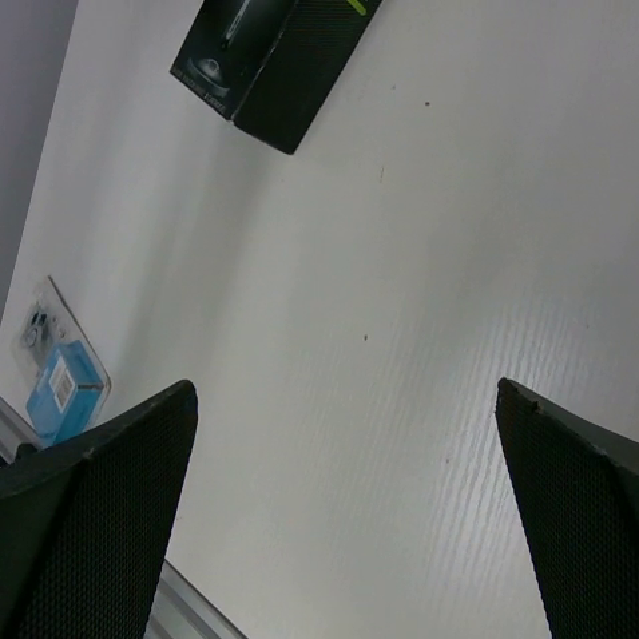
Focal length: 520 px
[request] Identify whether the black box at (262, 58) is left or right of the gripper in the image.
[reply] Left.
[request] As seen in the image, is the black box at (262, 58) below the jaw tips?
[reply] No.
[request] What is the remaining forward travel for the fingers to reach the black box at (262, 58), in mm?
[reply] Approximately 234 millimeters.
